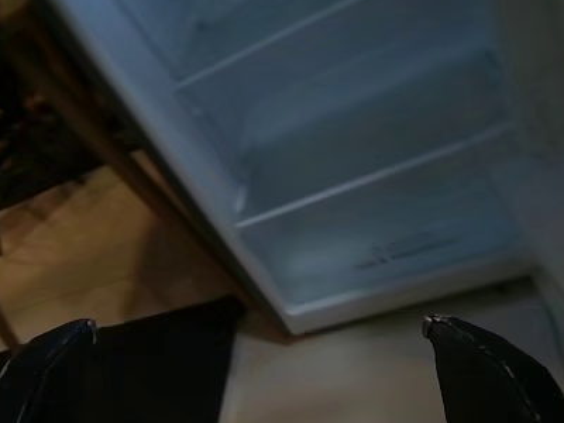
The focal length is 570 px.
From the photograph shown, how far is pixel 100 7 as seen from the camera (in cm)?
75.2

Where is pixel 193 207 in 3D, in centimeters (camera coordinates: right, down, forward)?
(-13.6, -0.6, 87.1)

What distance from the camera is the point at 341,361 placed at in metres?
0.960

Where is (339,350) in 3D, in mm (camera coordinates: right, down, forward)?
(97, 237, 979)

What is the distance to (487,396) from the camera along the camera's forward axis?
0.299 ft

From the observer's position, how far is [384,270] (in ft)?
3.019

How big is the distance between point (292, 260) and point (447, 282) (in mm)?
242

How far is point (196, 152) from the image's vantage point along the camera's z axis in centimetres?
87.5

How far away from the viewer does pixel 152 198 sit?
3.604 ft

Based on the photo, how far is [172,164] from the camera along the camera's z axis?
0.821 meters

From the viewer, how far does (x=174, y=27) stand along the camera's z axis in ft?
3.063

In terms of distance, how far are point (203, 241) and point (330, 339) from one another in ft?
1.043

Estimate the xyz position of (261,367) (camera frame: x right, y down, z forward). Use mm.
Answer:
(-37, 282, 1025)

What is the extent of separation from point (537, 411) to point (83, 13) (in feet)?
2.456

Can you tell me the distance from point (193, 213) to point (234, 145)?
0.628 feet

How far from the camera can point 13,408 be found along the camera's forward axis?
0.239 ft

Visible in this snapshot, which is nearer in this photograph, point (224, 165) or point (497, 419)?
point (497, 419)

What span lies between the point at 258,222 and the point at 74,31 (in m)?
0.380

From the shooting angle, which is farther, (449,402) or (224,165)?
(224,165)

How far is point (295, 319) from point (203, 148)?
333 mm

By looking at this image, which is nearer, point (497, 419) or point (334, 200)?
point (497, 419)
